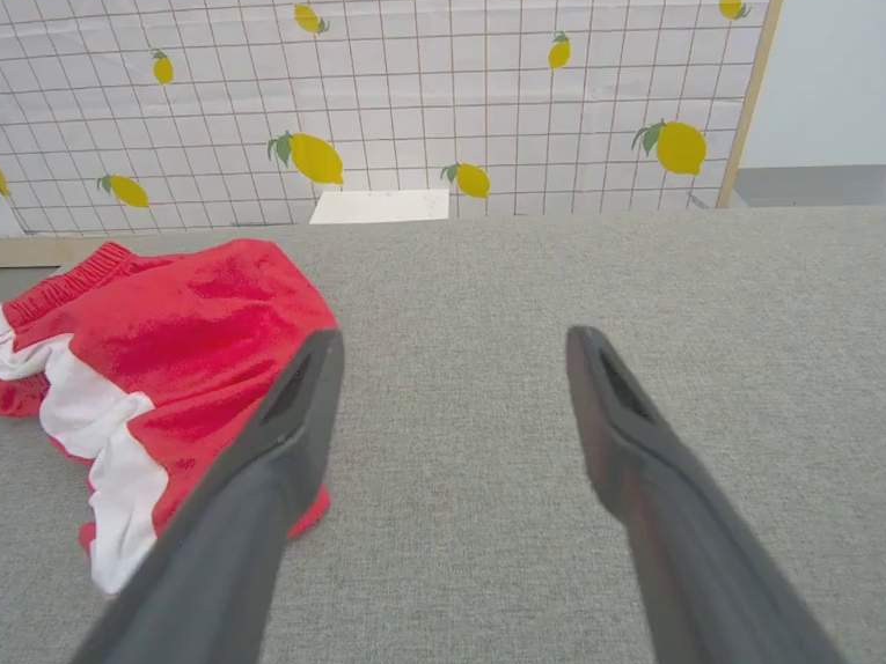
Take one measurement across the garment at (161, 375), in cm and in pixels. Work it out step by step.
Physical size ≈ 14.7 cm
Edge pixels: (57, 444), (308, 281)
Size in the image = √((308 − 57)² + (444 − 281)²) = 299 px
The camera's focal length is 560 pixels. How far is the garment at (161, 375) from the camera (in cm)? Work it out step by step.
Depth = focal length × physical size / size in the image = 560 × 14.7 / 299 = 27.5 cm
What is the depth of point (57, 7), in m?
0.81
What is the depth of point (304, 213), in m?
1.01
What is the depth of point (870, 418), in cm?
25.9
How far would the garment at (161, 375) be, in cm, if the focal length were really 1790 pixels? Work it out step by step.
Depth = focal length × physical size / size in the image = 1790 × 14.7 / 299 = 88.0 cm
